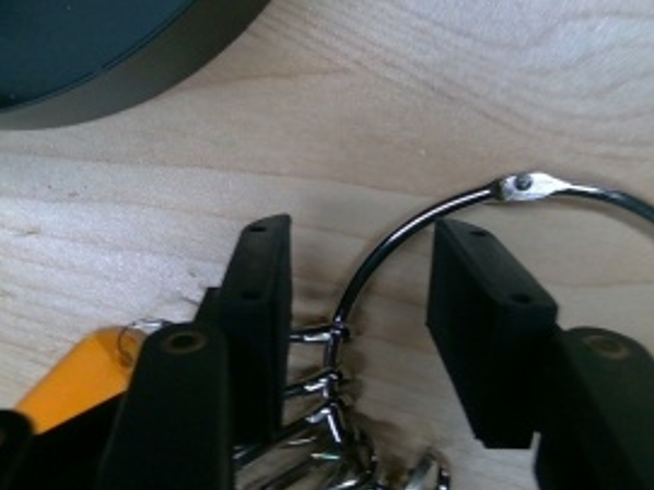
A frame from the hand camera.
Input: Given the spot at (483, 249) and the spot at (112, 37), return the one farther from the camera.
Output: spot at (112, 37)
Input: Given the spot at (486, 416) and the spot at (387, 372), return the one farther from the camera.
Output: spot at (387, 372)
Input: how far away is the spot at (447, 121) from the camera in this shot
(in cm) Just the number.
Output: 11.1
